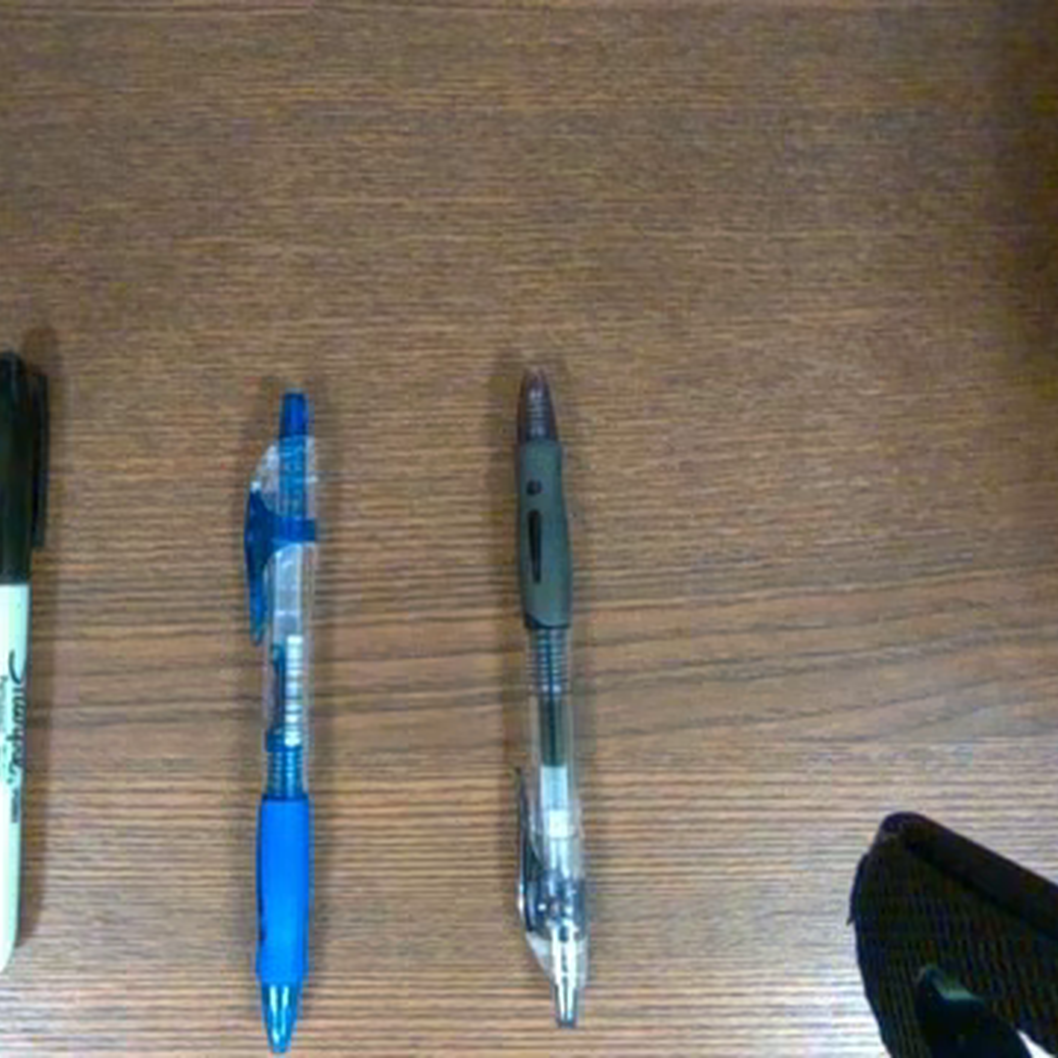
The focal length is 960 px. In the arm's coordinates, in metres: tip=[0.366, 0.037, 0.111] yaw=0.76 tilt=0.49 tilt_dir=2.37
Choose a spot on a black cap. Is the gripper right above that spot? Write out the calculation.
Black cap: pixel (13, 407)
Where the gripper would land: (416, 700)
Error right in the image ≈ -0.087 m
Error up in the image ≈ 0.064 m
Image right, in the arm's axes = (cos(yaw), sin(yaw)) = (cos(0.76), sin(0.76)) = (0.725, 0.689)
Image up, in the arm's axes = (-sin(yaw), cos(yaw)) = (-0.689, 0.725)
Move = error right × image right + error up × image up = -0.087 × (0.725, 0.689) + 0.064 × (-0.689, 0.725) = (-0.107, -0.014) m
Goal = tip + move = (0.366, 0.037) + (-0.107, -0.014) = (0.259, 0.023) m
Length of the move = √((-0.107)² + (-0.014)²) = 0.108 m
Lined up (within 0.02 m)? 0.108 ≥ 0.02, so no
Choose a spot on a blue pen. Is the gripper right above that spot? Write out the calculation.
Blue pen: pixel (280, 504)
Where the gripper would land: (416, 700)
Error right in the image ≈ -0.029 m
Error up in the image ≈ 0.043 m
Image right, in the arm's axes = (cos(yaw), sin(yaw)) = (cos(0.76), sin(0.76)) = (0.725, 0.689)
Image up, in the arm's axes = (-sin(yaw), cos(yaw)) = (-0.689, 0.725)
Move = error right × image right + error up × image up = -0.029 × (0.725, 0.689) + 0.043 × (-0.689, 0.725) = (-0.051, 0.011) m
Goal = tip + move = (0.366, 0.037) + (-0.051, 0.011) = (0.315, 0.048) m
Length of the move = √((-0.051)² + 0.011²) = 0.052 m
Lined up (within 0.02 m)? 0.052 ≥ 0.02, so no
